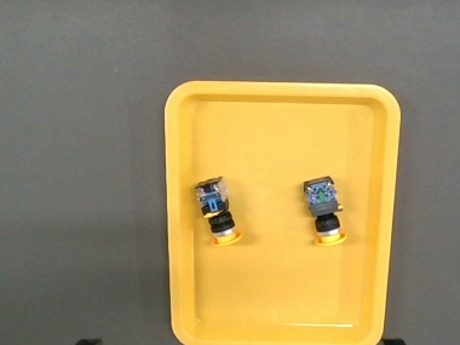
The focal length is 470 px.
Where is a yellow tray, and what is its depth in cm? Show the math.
Pixel: (272, 292)
Edge pixels: (169, 215), (391, 220)
Size in pixels = √((391 - 169)² + (220 - 215)²) = 222 px
True size ≈ 26.1 cm
Depth = focal length × true size / size in pixels = 470 × 26.1 / 222 = 55.3 cm
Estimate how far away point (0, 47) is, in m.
0.548
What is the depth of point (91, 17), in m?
0.537
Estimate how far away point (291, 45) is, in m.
0.534
